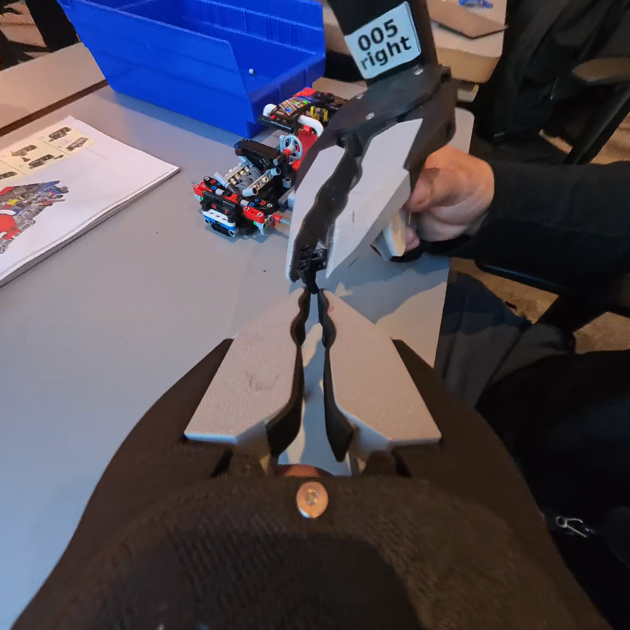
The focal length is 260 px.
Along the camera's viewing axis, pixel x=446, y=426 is 3 in out.
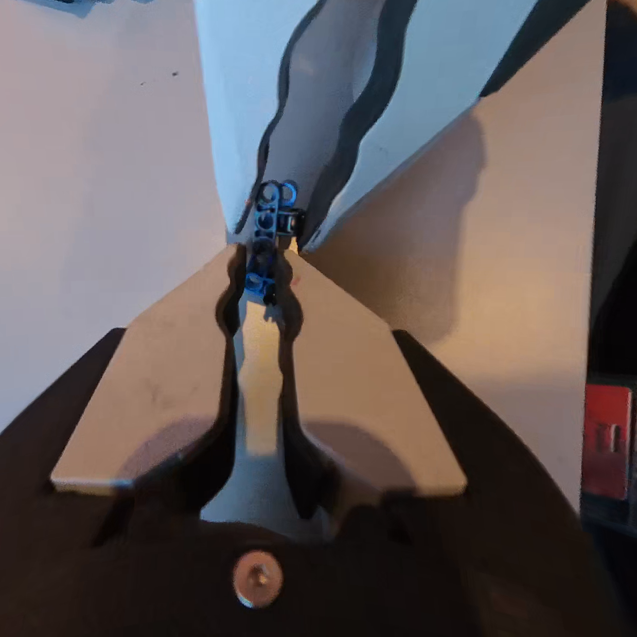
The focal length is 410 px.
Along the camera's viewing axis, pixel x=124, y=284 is 6 in out.
